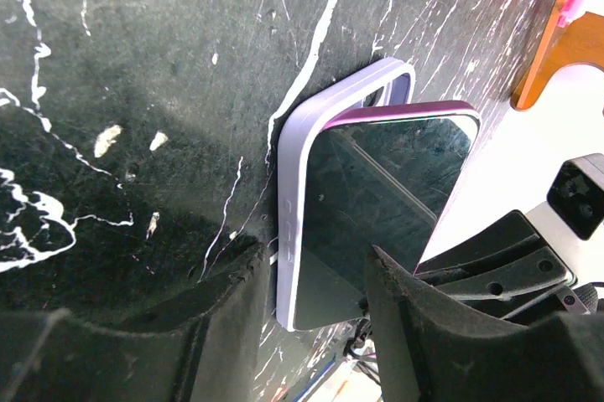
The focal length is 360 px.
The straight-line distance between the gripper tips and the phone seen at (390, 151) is 5 centimetres.
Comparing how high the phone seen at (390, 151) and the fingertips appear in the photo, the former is higher.
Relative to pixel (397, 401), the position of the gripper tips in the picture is higher.
